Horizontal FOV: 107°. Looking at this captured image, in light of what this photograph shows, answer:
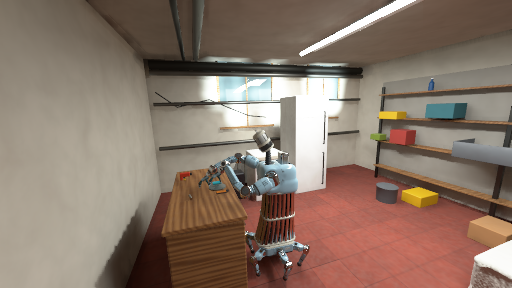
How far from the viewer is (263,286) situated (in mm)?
1811

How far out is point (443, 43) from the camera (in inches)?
124.15

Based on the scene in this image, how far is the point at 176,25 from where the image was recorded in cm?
189.4

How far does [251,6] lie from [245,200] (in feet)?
9.48

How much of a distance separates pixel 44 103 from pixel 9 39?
31.3 centimetres

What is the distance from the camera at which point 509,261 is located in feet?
5.13

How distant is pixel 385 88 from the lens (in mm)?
3990

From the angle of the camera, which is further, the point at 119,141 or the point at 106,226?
the point at 119,141

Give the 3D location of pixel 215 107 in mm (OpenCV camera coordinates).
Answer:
(-844, -761, 3985)

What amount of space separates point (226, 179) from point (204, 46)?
6.706 ft

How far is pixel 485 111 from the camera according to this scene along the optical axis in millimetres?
2706

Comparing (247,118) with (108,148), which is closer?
(108,148)

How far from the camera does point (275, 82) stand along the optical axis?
429.7 cm

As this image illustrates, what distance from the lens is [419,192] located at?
3.20m

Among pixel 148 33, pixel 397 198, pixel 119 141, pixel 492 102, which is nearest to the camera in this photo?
pixel 119 141

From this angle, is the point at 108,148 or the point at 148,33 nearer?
the point at 108,148

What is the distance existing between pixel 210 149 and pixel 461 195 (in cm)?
442.8

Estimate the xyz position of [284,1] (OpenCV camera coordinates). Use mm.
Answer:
(258, -1289, 1729)

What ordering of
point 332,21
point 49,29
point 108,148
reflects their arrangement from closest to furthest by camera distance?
1. point 49,29
2. point 108,148
3. point 332,21

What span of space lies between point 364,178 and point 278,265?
10.635 ft

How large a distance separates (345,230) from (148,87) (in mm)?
4016

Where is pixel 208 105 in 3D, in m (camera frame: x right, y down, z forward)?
(-0.978, -0.793, 3.935)

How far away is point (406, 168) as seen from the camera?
3803 mm
